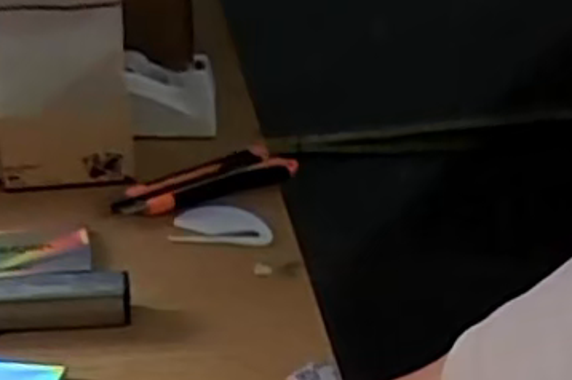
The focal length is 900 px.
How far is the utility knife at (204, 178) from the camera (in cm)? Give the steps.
Edges: (110, 208), (293, 157)
Actual span parallel to the image plane ≈ 14.5 cm
Span in pixels = √((293 - 110)² + (208 - 157)²) = 190 px
Depth = focal length × actual span / span in pixels = 900 × 14.5 / 190 = 68.7 cm
